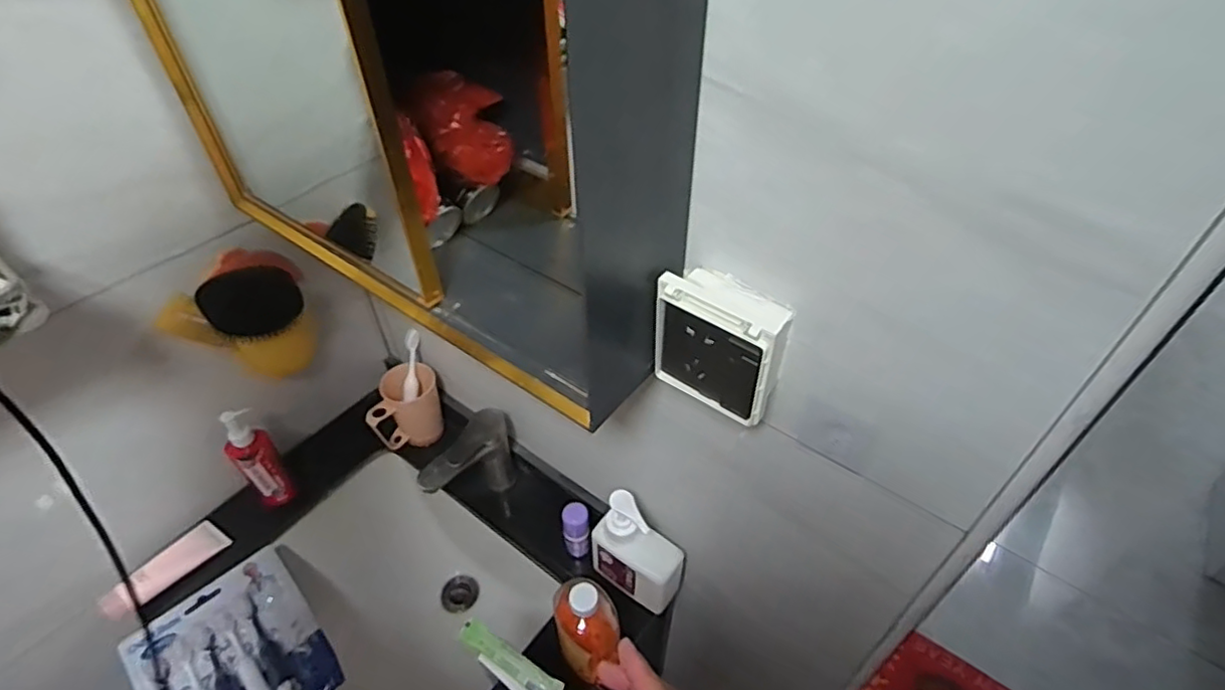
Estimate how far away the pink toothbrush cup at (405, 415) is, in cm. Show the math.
Endpoints: (400, 364), (400, 448)
Actual size ≈ 13.0 cm
Size in the image = 448 - 364 = 84 px
Focal length ≈ 630 px
Distance from the camera = focal length × actual size / size in the image = 630 × 13.0 / 84 = 97.5 cm
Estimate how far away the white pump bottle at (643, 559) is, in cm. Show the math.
Endpoints: (596, 524), (679, 589)
Actual size ≈ 12.9 cm
Size in the image = √((679 - 596)² + (589 - 524)²) = 105 px
Distance from the camera = focal length × actual size / size in the image = 630 × 12.9 / 105 = 77.4 cm
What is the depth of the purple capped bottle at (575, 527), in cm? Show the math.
Endpoints: (574, 501), (577, 559)
Actual size ≈ 7.7 cm
Size in the image = √((577 - 574)² + (559 - 501)²) = 58 px
Distance from the camera = focal length × actual size / size in the image = 630 × 7.7 / 58 = 83.6 cm
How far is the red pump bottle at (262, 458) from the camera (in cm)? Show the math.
Endpoints: (221, 413), (292, 499)
Actual size ≈ 15.2 cm
Size in the image = √((292 - 221)² + (499 - 413)²) = 112 px
Distance from the camera = focal length × actual size / size in the image = 630 × 15.2 / 112 = 85.5 cm
